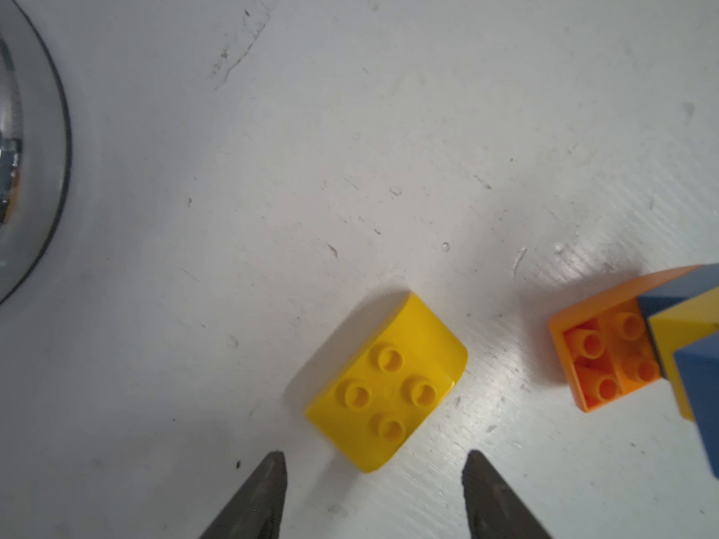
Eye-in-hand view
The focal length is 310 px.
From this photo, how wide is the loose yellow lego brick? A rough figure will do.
32 millimeters
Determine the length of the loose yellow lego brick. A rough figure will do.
56 millimeters
